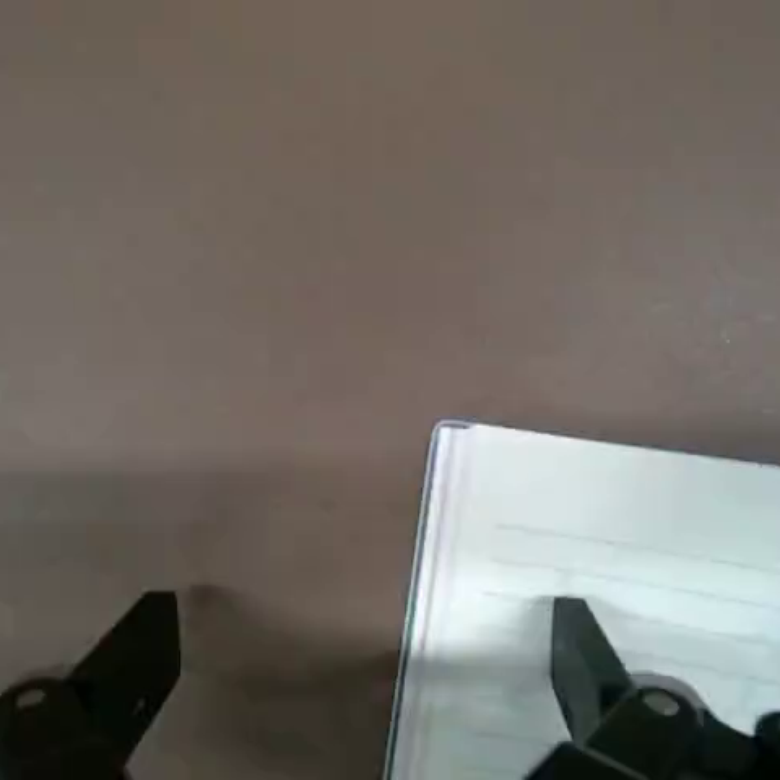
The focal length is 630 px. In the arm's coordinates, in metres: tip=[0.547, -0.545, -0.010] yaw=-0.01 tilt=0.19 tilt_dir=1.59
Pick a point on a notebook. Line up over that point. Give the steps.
Notebook: at (753, 584)
Where the gripper would land: (367, 603)
Error right in the image ≈ 0.088 m
Error up in the image ≈ 0.008 m
Image right, in the arm's axes = (cos(yaw), sin(yaw)) = (cos(-0.01), sin(-0.01)) = (1.000, -0.010)
Image up, in the arm's axes = (-sin(yaw), cos(yaw)) = (0.010, 1.000)
Move = error right × image right + error up × image up = 0.088 × (1.000, -0.010) + 0.008 × (0.010, 1.000) = (0.088, 0.007) m
Target = tip + move = (0.547, -0.545) + (0.088, 0.007) = (0.635, -0.538) m
Distance to move = √(0.088² + 0.007²) = 0.088 m
Lined up to begin with (within 0.02 m)? 0.088 ≥ 0.02, so no
